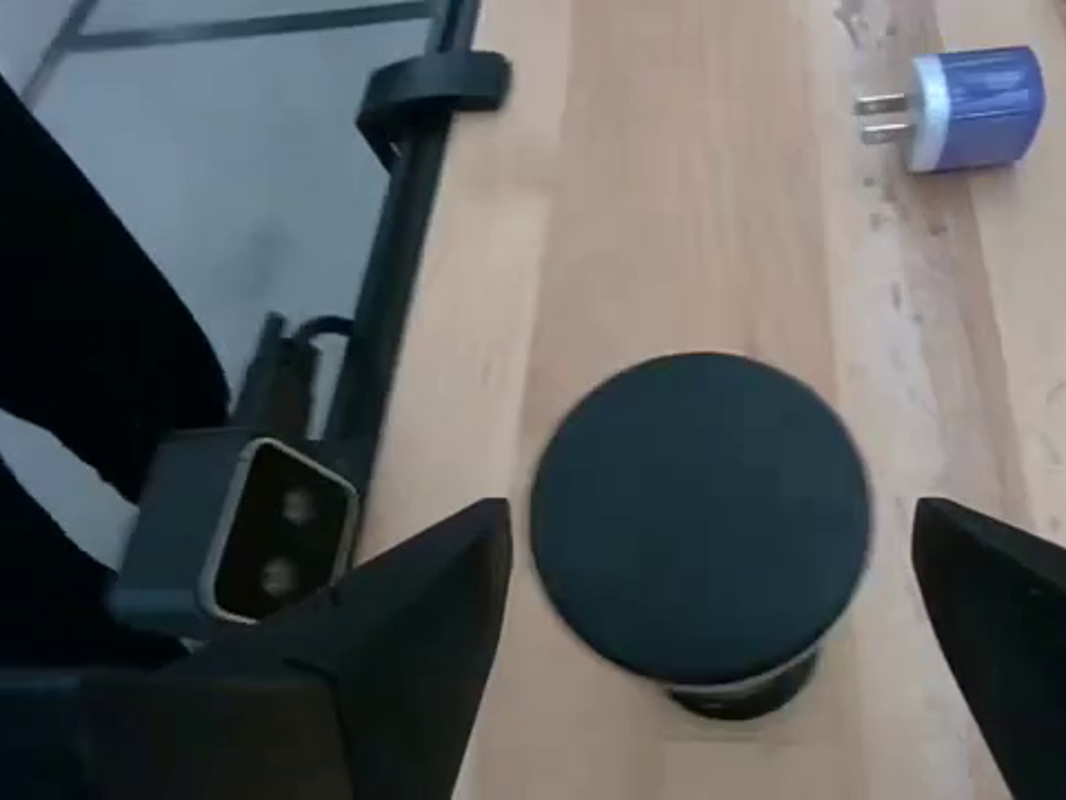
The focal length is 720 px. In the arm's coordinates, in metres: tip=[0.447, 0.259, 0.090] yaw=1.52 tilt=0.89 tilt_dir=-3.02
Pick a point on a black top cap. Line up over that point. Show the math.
Black top cap: at (700, 523)
Going straight down, the gripper lands at: (710, 530)
Gap right in the image ≈ 0.001 m
Gap up in the image ≈ -0.006 m
Image right, in the arm's axes = (cos(yaw), sin(yaw)) = (cos(1.52), sin(1.52)) = (0.051, 0.999)
Image up, in the arm's axes = (-sin(yaw), cos(yaw)) = (-0.999, 0.051)
Move = gap right × image right + gap up × image up = 0.001 × (0.051, 0.999) + (-0.006) × (-0.999, 0.051) = (0.006, 0.001) m
Target = tip + move = (0.447, 0.259) + (0.006, 0.001) = (0.453, 0.260) m
Length of the move = √(0.006² + 0.001²) = 0.006 m
Lined up before the move (within 0.02 m)? 0.006 < 0.02, so yes
